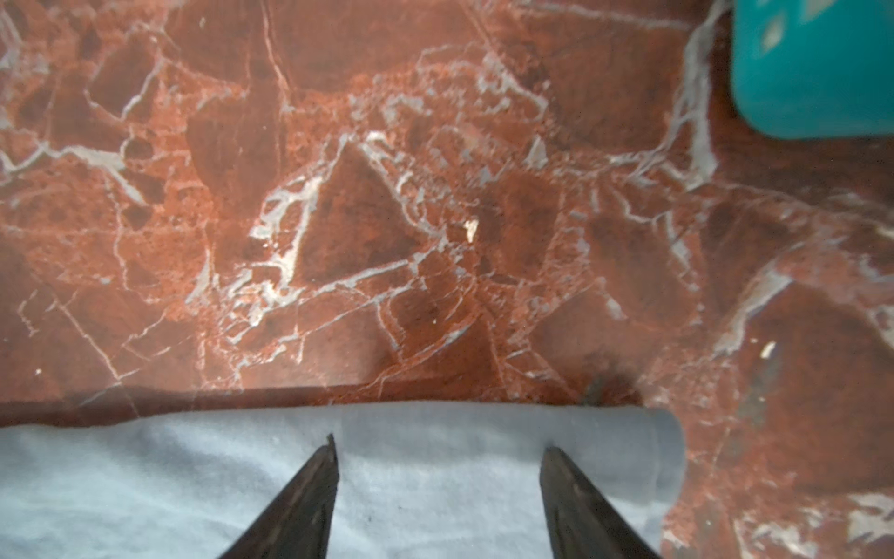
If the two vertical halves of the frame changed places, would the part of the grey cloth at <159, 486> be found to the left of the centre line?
No
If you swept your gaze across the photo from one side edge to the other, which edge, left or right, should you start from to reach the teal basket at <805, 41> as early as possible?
Right
